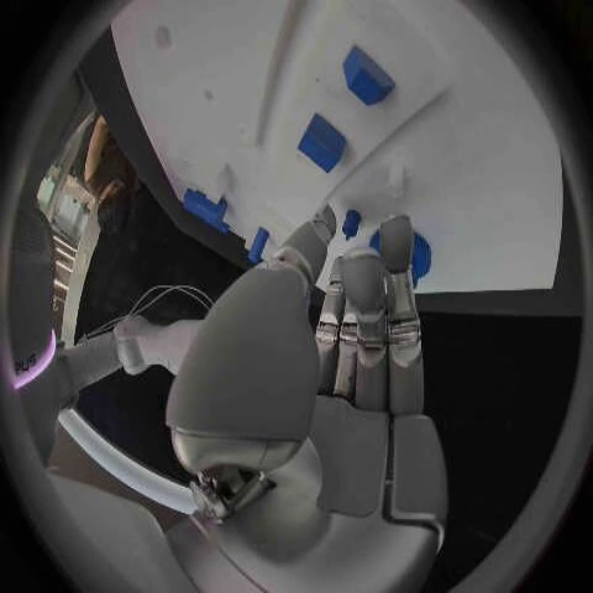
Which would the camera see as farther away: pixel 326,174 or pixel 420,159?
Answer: pixel 326,174
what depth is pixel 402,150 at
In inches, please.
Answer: 2.9 in
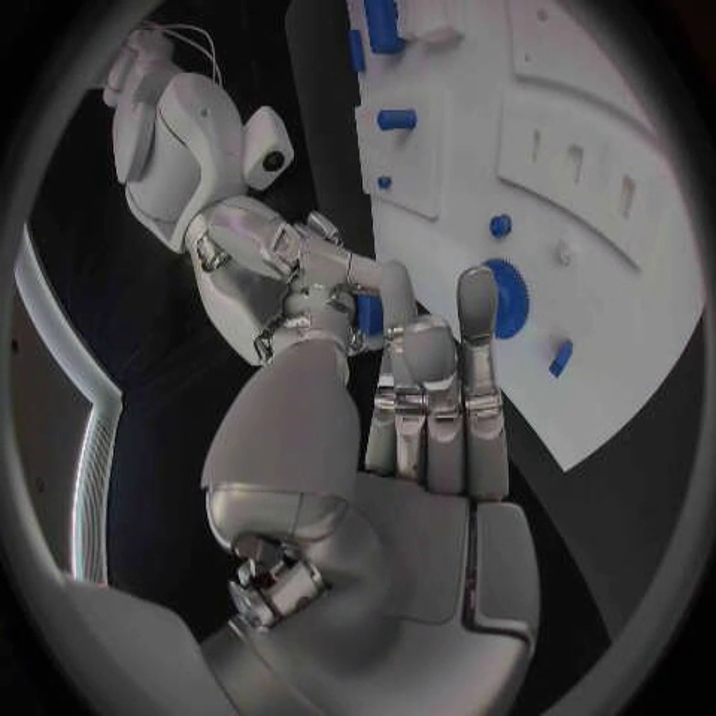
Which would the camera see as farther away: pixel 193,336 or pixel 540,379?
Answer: pixel 193,336
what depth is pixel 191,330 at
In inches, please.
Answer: 44.2 in
